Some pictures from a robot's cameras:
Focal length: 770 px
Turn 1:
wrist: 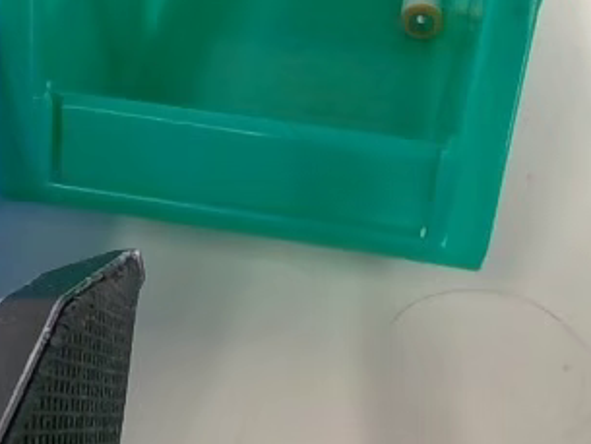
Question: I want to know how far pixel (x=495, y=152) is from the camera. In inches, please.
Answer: About 7.6 inches

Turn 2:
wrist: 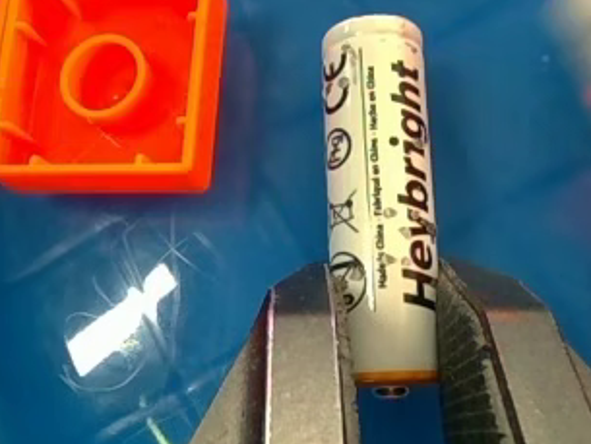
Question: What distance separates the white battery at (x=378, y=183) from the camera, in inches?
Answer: About 4.1 inches

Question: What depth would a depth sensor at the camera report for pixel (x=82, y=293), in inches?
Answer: About 4.8 inches

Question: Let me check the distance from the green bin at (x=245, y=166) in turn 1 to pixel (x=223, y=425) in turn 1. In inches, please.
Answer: About 2.6 inches

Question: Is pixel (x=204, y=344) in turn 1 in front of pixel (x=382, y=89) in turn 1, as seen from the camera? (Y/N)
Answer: Y

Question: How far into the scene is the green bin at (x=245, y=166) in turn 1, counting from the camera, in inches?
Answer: About 7.8 inches

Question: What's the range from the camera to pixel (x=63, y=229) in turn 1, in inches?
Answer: About 7.9 inches

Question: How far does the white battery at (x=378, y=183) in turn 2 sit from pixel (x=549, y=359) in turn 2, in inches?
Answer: About 1.5 inches

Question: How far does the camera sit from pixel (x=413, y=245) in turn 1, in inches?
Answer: About 8.0 inches

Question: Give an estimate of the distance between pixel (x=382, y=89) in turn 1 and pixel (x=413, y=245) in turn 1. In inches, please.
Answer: About 2.6 inches

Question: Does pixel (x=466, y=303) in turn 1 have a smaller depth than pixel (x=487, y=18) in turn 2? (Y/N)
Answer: N

